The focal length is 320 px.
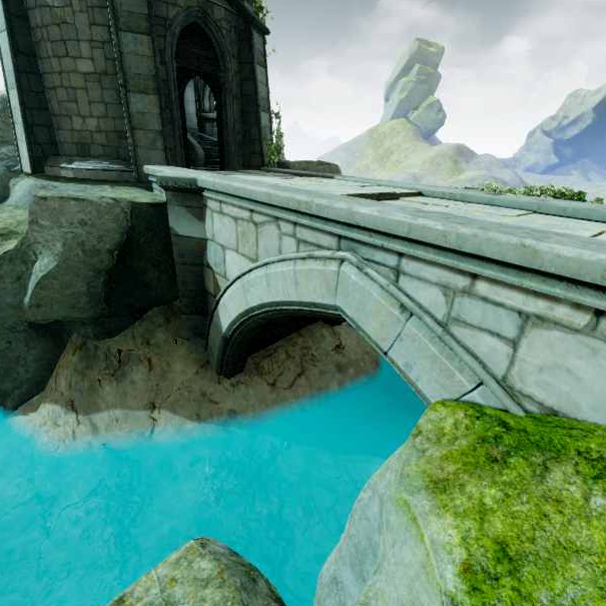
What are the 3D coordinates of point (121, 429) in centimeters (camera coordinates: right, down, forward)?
(-389, 271, 692)

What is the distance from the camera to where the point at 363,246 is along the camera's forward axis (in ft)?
11.4

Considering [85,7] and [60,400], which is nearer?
[60,400]

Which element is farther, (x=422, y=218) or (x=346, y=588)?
(x=346, y=588)

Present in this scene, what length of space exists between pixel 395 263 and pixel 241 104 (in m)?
9.26

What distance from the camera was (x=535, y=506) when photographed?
6.44 feet

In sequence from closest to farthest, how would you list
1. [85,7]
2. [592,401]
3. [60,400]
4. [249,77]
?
[592,401]
[60,400]
[85,7]
[249,77]

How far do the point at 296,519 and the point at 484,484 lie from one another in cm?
526

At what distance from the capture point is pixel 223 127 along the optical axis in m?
9.90

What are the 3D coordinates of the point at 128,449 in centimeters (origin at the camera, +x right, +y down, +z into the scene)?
(-364, 306, 673)

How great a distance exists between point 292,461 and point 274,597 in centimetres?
336

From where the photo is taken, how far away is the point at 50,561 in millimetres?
5486

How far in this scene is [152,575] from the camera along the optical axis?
3.74 metres

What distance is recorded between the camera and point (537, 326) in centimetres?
236

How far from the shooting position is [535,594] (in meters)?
1.75

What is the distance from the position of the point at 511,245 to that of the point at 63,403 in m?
8.51

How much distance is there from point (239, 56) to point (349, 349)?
911cm

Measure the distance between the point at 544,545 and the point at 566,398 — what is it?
1009mm

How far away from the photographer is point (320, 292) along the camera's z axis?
4041 millimetres

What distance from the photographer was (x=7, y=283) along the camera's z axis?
6.63 meters

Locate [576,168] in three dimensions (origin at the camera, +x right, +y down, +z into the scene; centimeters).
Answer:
(5214, -2559, 6055)

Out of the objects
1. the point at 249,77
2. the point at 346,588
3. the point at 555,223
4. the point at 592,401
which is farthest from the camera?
the point at 249,77

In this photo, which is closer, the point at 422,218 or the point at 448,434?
the point at 448,434
